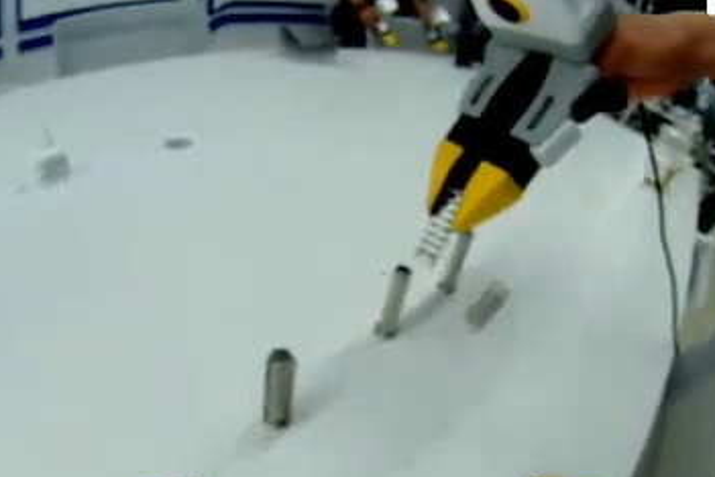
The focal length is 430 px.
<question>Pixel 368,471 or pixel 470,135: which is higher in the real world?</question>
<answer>Pixel 470,135.</answer>
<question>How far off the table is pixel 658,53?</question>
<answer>About 0.24m.</answer>
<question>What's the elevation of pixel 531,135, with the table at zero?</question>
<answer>About 0.16m.</answer>
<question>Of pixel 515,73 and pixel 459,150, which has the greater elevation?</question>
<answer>Pixel 515,73.</answer>
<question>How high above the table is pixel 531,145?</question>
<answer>About 0.16m.</answer>
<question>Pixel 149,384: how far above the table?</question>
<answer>About 0.00m.</answer>
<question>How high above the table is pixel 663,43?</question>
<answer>About 0.25m.</answer>
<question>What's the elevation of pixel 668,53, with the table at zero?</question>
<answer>About 0.25m.</answer>
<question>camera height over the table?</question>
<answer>About 0.22m.</answer>
